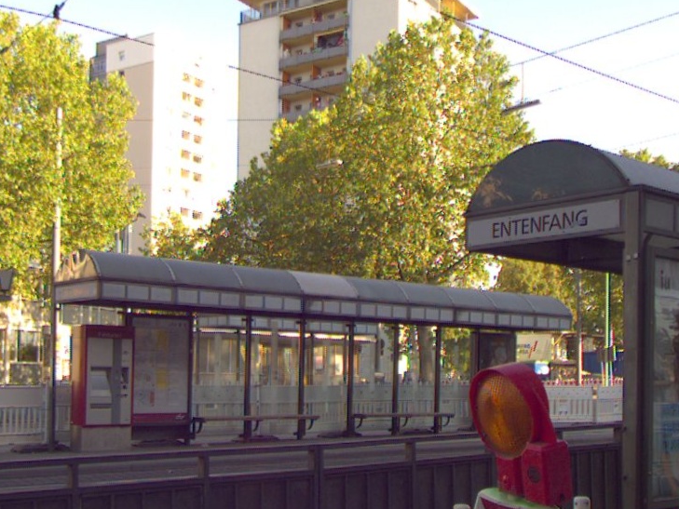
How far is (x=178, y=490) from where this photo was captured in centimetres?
1014

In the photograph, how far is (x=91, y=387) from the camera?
46.6ft

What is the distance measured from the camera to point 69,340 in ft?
47.3

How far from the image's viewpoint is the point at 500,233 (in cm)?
783

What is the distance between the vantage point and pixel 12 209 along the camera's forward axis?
34235mm

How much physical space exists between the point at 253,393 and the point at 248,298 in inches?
116

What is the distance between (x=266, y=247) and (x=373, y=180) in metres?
12.1

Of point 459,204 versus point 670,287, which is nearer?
point 670,287

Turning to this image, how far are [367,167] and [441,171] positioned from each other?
378 inches

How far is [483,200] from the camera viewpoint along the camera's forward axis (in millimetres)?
7984

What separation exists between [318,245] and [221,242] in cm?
878

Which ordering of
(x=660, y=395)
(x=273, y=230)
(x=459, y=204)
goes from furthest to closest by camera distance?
(x=273, y=230)
(x=459, y=204)
(x=660, y=395)

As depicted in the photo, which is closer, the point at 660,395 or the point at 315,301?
the point at 660,395

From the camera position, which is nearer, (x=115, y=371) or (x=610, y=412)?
(x=610, y=412)

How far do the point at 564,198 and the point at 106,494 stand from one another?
559cm

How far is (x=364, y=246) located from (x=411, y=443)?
27.8 meters

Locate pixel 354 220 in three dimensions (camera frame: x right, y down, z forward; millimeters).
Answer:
(676, -1669, 47870)

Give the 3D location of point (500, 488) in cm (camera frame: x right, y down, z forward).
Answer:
(102, 143, 583)

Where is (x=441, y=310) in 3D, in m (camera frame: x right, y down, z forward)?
(2.00, 1.08, 18.40)

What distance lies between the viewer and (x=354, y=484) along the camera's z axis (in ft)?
16.6

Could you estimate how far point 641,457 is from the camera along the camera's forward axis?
22.2 feet

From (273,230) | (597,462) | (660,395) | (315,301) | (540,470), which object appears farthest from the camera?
(273,230)

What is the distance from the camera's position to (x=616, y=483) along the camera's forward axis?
266 inches
